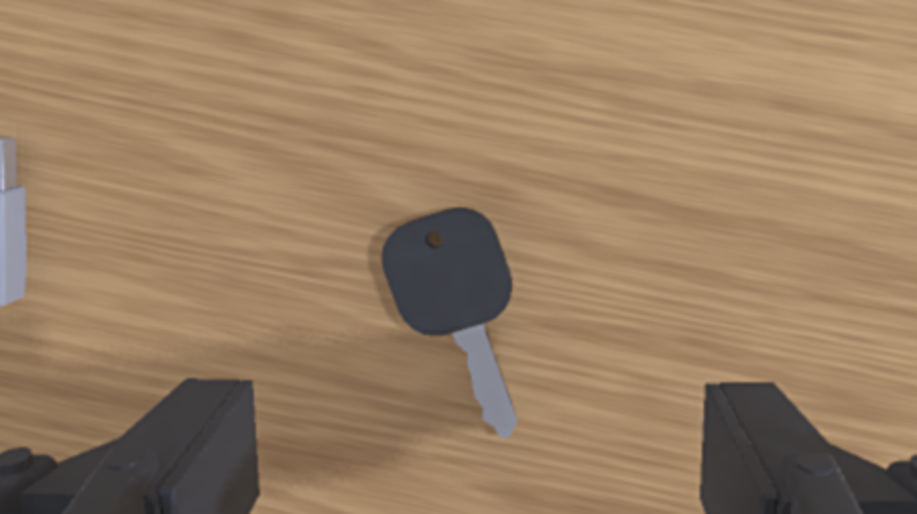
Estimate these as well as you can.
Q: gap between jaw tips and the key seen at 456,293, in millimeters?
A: 44 mm
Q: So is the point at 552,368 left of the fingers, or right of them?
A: right
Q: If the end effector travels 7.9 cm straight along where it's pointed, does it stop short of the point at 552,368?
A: no
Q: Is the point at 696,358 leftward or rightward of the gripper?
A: right
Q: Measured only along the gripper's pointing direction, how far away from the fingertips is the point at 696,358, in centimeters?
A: 3.9 cm
